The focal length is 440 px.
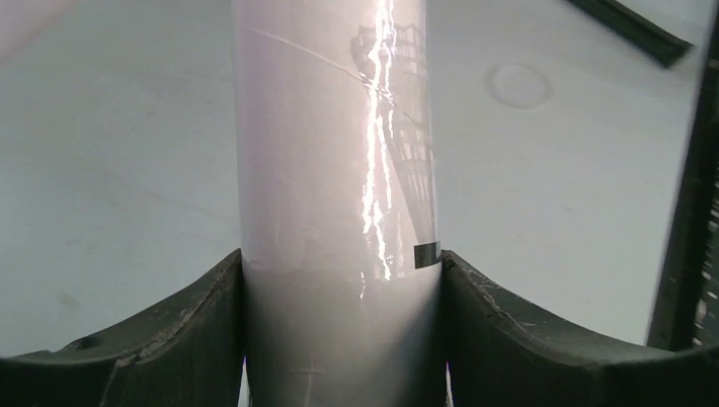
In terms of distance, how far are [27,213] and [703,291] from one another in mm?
604

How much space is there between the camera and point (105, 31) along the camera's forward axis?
0.508 metres

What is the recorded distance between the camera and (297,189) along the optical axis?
0.107 metres

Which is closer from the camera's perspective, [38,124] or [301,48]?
[301,48]

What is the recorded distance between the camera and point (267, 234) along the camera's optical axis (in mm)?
110

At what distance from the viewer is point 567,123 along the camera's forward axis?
1.487ft

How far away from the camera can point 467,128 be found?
44.9cm

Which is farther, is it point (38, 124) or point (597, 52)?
point (597, 52)

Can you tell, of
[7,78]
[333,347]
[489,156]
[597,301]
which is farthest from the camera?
[7,78]

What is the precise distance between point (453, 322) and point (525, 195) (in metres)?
0.322

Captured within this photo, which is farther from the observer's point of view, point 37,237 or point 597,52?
point 597,52

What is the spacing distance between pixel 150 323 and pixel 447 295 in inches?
3.14

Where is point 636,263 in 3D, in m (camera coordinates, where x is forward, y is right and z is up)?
(0.382, 0.242, -0.053)

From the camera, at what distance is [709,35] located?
1.703 feet

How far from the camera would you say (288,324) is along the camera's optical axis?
0.108 m

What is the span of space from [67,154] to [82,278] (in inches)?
5.49

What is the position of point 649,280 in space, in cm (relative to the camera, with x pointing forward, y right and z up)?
(37.5, 24.9, -6.7)

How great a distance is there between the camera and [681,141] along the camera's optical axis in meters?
0.446

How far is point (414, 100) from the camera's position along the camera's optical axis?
11.6cm

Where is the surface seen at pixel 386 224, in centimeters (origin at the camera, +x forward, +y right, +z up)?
(10.9, 0.7, -0.5)

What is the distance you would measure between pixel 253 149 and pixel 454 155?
0.343 meters

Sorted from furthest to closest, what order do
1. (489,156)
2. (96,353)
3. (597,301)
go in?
(489,156) → (597,301) → (96,353)
